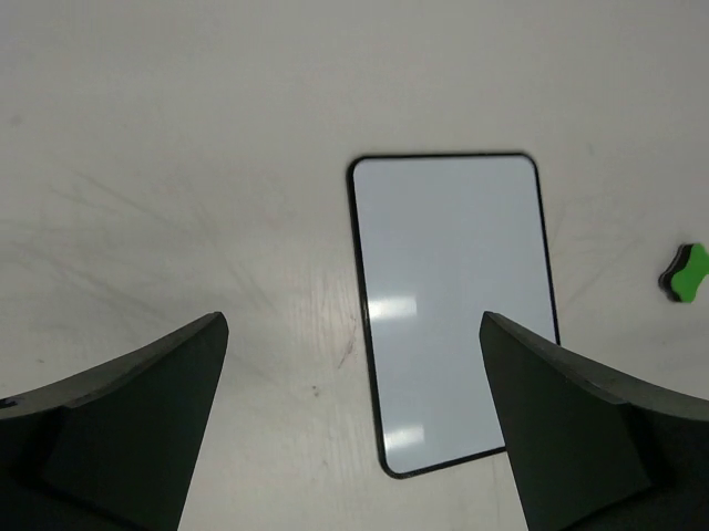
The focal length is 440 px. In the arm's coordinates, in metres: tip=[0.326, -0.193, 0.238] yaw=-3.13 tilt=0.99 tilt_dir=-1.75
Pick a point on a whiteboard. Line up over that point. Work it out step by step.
Whiteboard: at (449, 227)
Going straight down, the gripper lands at: (280, 311)
Gap right in the picture ≈ 0.161 m
Gap up in the picture ≈ 0.081 m
Picture right, in the arm's axes = (cos(yaw), sin(yaw)) = (cos(-3.13), sin(-3.13)) = (-1.000, -0.012)
Picture up, in the arm's axes = (-sin(yaw), cos(yaw)) = (0.012, -1.000)
Move = gap right × picture right + gap up × picture up = 0.161 × (-1.000, -0.012) + 0.081 × (0.012, -1.000) = (-0.160, -0.083) m
Goal = tip + move = (0.326, -0.193) + (-0.160, -0.083) = (0.166, -0.276) m
Length of the move = √((-0.160)² + (-0.083)²) = 0.180 m
Lined up before the move (within 0.02 m)? 0.180 ≥ 0.02, so no
